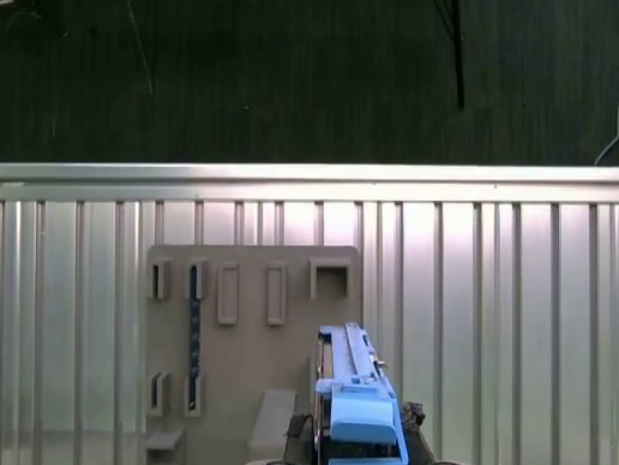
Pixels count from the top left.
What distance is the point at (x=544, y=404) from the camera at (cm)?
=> about 46.3 centimeters
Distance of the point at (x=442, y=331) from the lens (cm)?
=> about 46.6 centimeters
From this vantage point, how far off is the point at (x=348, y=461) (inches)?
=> about 4.9 inches
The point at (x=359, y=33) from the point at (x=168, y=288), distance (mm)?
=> about 1013 millimeters
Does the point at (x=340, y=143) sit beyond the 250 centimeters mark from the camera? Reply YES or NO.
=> NO
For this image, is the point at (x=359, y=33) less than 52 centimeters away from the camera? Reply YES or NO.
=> NO
